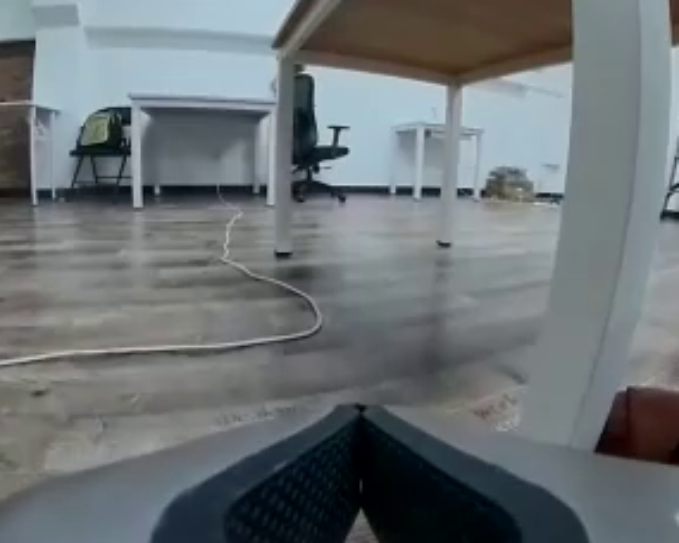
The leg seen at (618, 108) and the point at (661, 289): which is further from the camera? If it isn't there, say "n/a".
the point at (661, 289)

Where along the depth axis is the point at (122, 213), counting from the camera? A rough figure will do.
1987 millimetres

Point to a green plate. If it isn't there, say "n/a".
n/a

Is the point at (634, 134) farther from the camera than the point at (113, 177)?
no

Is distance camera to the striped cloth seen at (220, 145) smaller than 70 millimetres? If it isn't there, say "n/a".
n/a

